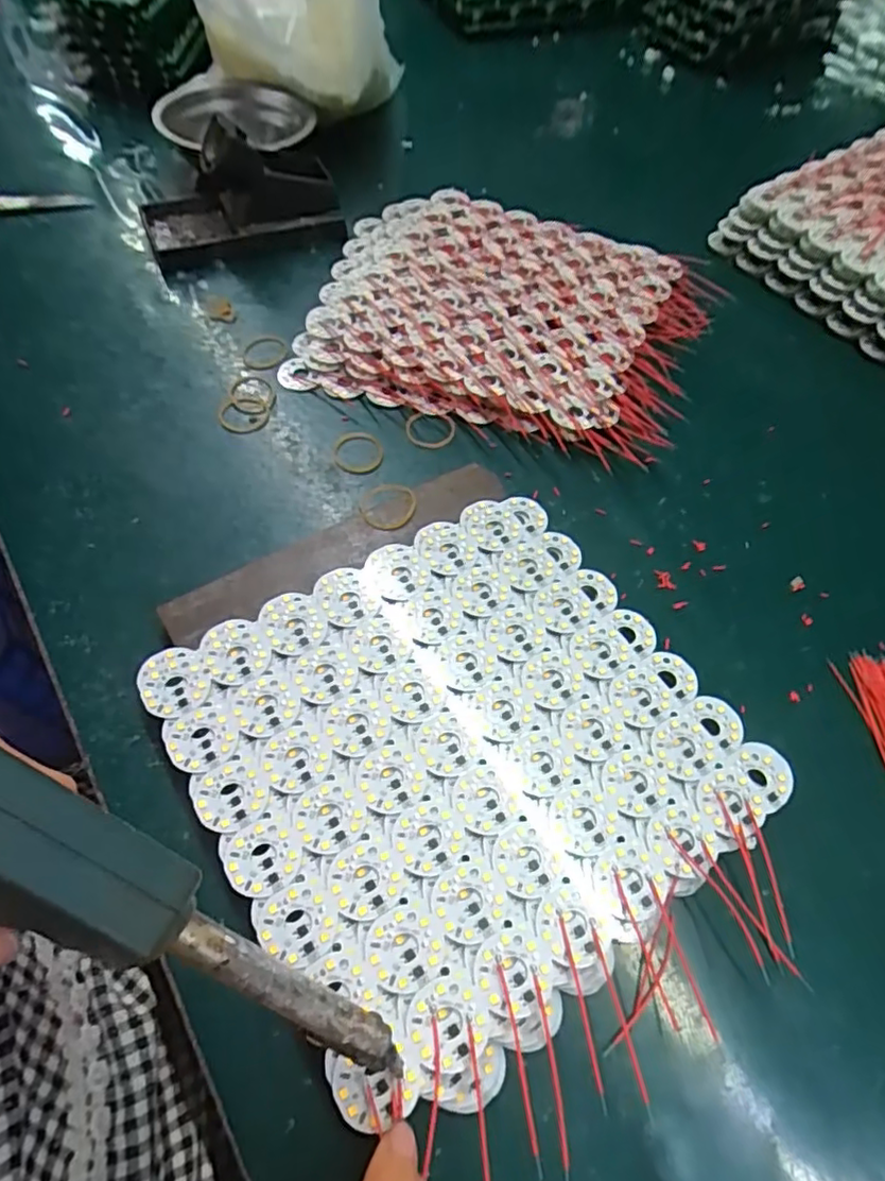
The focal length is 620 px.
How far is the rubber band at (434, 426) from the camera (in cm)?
40.5
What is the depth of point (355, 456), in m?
0.389
